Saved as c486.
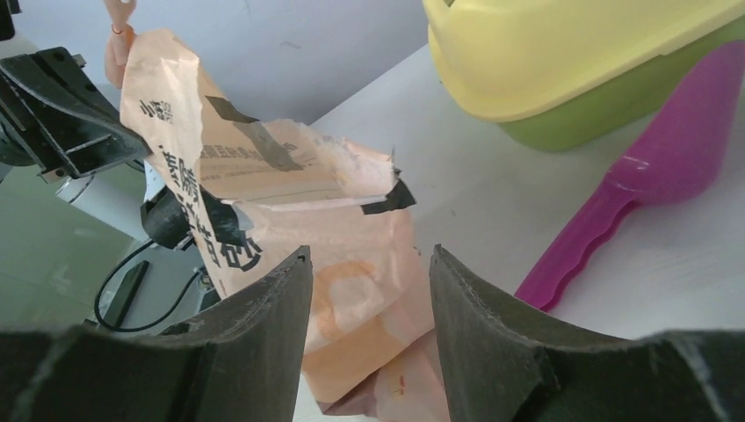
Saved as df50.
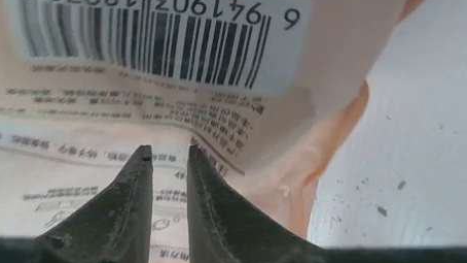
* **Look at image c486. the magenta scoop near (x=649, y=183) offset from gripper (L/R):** 17.3cm right
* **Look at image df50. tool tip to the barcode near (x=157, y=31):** 5.2cm
